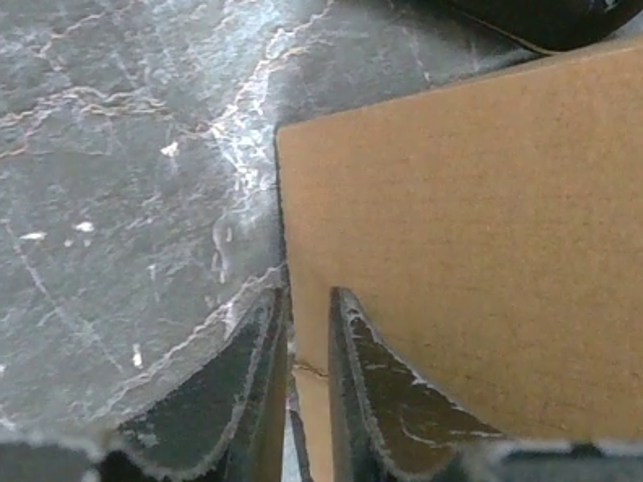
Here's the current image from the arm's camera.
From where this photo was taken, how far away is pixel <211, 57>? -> 16.5 cm.
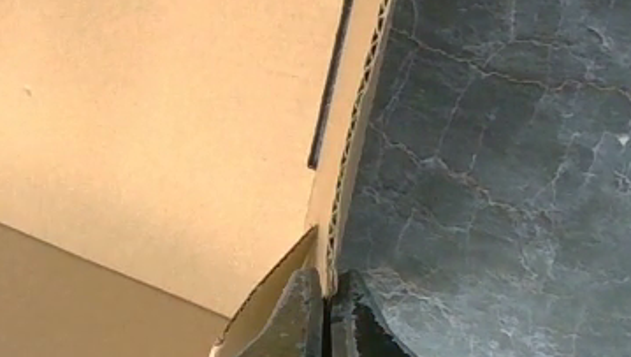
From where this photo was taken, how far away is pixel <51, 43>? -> 29.4 cm.
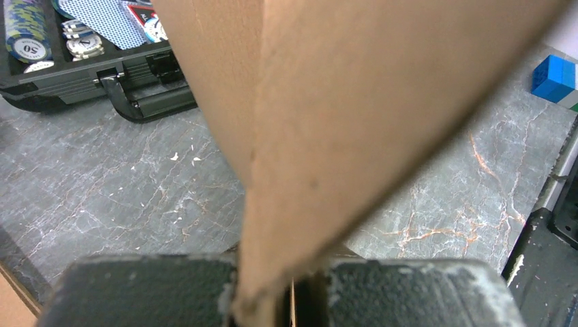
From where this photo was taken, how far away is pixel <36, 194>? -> 30.3 cm.
